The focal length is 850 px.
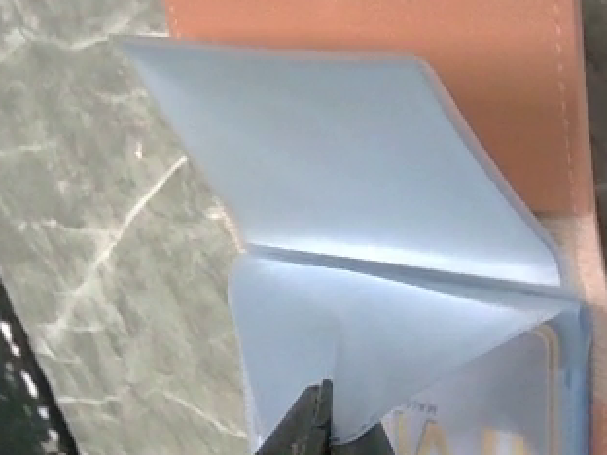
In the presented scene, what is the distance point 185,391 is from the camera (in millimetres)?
253

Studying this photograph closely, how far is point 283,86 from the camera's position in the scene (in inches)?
6.36

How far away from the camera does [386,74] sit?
0.489ft

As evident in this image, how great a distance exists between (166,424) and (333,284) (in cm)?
11.2

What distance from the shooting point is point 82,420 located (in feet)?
0.946

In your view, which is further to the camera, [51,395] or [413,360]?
[51,395]

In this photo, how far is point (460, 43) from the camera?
147 mm

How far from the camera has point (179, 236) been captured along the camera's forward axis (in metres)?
0.243

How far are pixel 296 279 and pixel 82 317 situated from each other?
0.121 meters

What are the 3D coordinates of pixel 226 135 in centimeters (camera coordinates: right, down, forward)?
(-1.5, -1.8, 17.6)

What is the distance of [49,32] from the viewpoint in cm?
26.3

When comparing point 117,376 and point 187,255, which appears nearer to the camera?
point 187,255

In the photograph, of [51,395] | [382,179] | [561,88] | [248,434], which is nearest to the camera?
[561,88]

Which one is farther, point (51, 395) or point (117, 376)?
point (51, 395)

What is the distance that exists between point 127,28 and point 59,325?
10.3cm

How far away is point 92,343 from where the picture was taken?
10.89 inches

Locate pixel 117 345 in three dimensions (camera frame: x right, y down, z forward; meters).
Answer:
(-0.058, 0.038, 0.269)

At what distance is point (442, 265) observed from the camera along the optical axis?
16.1cm

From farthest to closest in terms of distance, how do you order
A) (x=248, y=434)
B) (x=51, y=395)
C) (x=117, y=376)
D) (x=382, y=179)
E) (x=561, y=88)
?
(x=51, y=395) > (x=117, y=376) > (x=248, y=434) > (x=382, y=179) > (x=561, y=88)

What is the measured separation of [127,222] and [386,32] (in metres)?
0.126

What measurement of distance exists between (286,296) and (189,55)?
53 mm

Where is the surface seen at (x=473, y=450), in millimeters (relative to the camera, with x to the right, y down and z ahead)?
(33, 43, 157)
